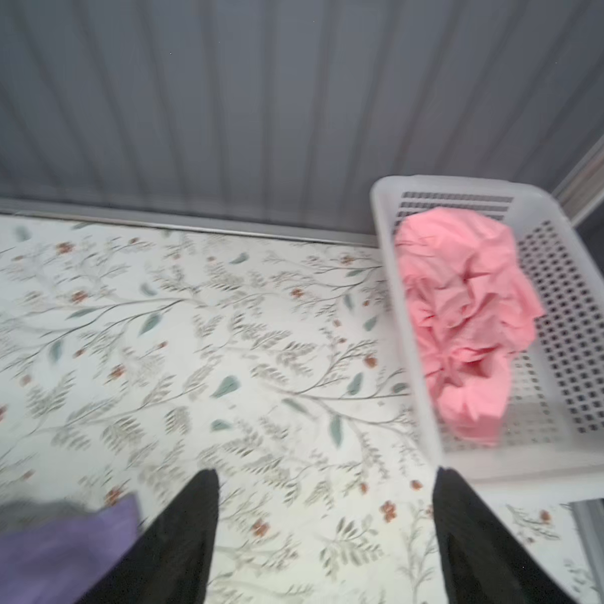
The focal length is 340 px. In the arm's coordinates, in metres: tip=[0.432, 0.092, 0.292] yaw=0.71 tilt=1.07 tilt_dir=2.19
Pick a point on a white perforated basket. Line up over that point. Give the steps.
White perforated basket: pixel (595, 437)
Spot straight below the gripper: (279, 526)
Error right in the image ≈ 0.349 m
Error up in the image ≈ 0.077 m
Image right, in the arm's axes = (cos(yaw), sin(yaw)) = (cos(0.71), sin(0.71)) = (0.758, 0.652)
Image up, in the arm's axes = (-sin(yaw), cos(yaw)) = (-0.652, 0.758)
Move = error right × image right + error up × image up = 0.349 × (0.758, 0.652) + 0.077 × (-0.652, 0.758) = (0.214, 0.286) m
New position = tip + move = (0.432, 0.092) + (0.214, 0.286) = (0.646, 0.378) m
Length of the move = √(0.214² + 0.286²) = 0.357 m
Already lined up (within 0.02 m)? 0.357 ≥ 0.02, so no
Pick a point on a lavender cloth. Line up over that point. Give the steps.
Lavender cloth: pixel (42, 564)
Spot straight below the gripper: (279, 526)
Error right in the image ≈ -0.180 m
Error up in the image ≈ -0.024 m
Image right, in the arm's axes = (cos(yaw), sin(yaw)) = (cos(0.71), sin(0.71)) = (0.758, 0.652)
Image up, in the arm's axes = (-sin(yaw), cos(yaw)) = (-0.652, 0.758)
Move = error right × image right + error up × image up = -0.180 × (0.758, 0.652) + (-0.024) × (-0.652, 0.758) = (-0.121, -0.136) m
New position = tip + move = (0.432, 0.092) + (-0.121, -0.136) = (0.311, -0.044) m
Length of the move = √((-0.121)² + (-0.136)²) = 0.182 m
Already lined up (within 0.02 m)? 0.182 ≥ 0.02, so no
